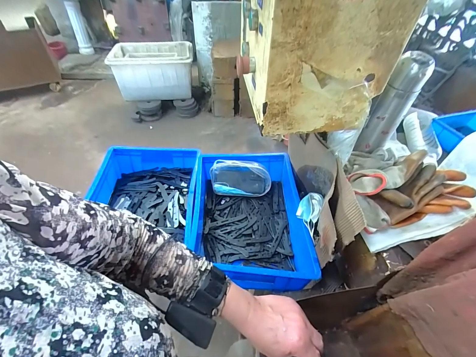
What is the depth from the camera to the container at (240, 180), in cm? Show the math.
Edge pixels: (210, 176), (271, 180)
True size across the line of sight ≈ 20.7 cm
Size in the image = √((271 - 210)² + (180 - 176)²) = 61 px
Focal length ≈ 240 px
Distance from the camera = focal length · true size / size in the image = 240 · 20.7 / 61 = 81.4 cm
